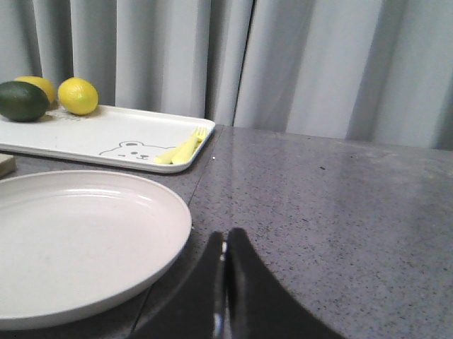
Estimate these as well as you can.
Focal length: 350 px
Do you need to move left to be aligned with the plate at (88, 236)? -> Yes.
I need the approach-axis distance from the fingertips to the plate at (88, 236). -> 6.0 inches.
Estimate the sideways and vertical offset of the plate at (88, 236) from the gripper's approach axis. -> Left by 4.6 inches, down by 3.5 inches.
